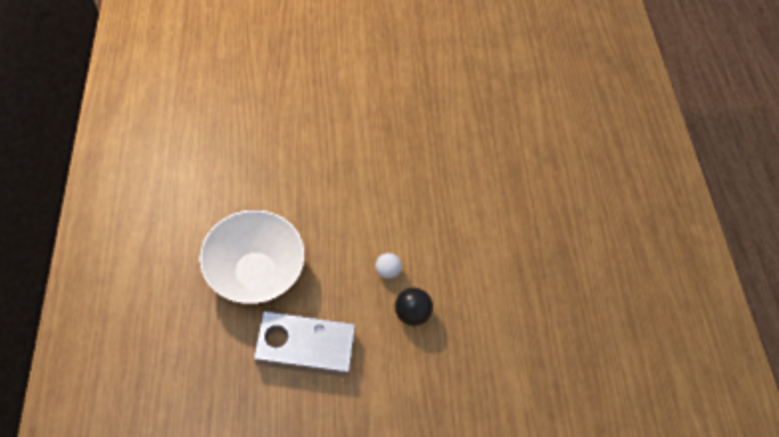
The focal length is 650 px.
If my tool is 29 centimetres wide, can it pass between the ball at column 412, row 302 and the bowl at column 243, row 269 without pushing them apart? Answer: no
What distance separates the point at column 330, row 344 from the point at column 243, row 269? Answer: 19 centimetres
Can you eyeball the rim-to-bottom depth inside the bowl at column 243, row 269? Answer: 5 centimetres
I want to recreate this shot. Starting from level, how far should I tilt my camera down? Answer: 60 degrees
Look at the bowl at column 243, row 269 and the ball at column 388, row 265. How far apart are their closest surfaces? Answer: 11 centimetres
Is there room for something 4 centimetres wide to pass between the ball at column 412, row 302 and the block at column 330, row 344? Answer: yes
